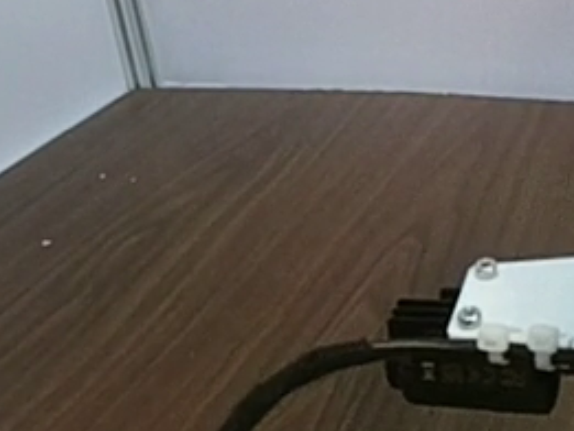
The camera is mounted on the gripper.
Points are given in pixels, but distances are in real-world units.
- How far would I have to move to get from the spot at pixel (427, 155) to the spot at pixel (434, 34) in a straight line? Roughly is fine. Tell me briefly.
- Approximately 0.21 m.
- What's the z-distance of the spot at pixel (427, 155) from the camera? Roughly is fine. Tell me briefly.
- The spot at pixel (427, 155) sits about 0.58 m away.
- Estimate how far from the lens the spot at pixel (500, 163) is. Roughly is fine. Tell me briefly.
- Estimated at 0.55 m.
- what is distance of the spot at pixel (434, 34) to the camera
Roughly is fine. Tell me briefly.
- Looks like 0.73 m.
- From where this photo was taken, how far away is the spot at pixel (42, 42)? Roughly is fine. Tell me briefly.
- It's roughly 0.78 m from the lens.
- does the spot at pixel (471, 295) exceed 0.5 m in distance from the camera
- no
